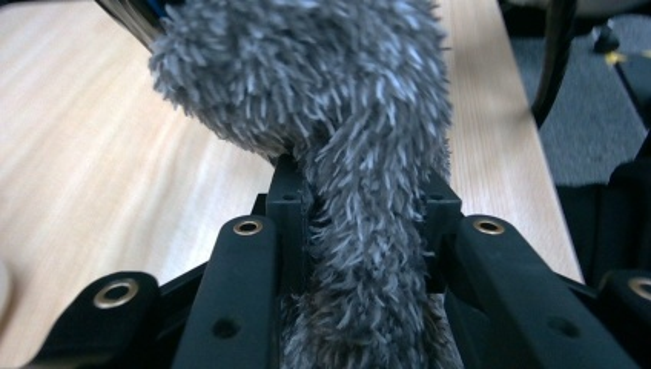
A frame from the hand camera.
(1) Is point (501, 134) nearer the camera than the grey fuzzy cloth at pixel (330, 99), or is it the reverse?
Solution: The grey fuzzy cloth at pixel (330, 99) is nearer the lens.
